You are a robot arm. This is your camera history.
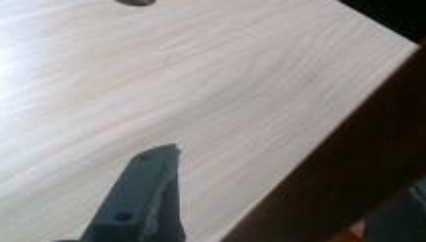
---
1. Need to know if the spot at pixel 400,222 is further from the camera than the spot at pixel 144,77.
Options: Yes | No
No
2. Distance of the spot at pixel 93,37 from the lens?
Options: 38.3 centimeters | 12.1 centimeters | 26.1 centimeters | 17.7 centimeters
38.3 centimeters
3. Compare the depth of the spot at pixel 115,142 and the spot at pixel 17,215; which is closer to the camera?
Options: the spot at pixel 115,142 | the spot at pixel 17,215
the spot at pixel 17,215
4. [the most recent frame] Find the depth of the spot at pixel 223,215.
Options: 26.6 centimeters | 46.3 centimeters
26.6 centimeters
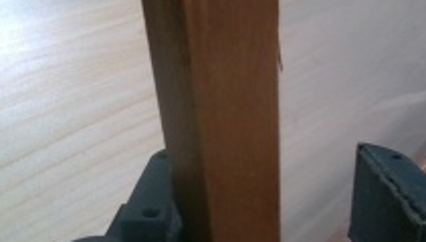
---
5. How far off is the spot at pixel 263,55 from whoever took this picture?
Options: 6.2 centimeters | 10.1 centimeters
6.2 centimeters
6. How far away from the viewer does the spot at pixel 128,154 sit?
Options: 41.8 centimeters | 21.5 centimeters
21.5 centimeters
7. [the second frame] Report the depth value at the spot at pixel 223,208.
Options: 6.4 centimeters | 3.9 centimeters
6.4 centimeters
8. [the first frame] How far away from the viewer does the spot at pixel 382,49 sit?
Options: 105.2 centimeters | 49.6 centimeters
49.6 centimeters
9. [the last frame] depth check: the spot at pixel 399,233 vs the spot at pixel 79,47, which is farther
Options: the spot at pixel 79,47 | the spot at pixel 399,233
the spot at pixel 79,47
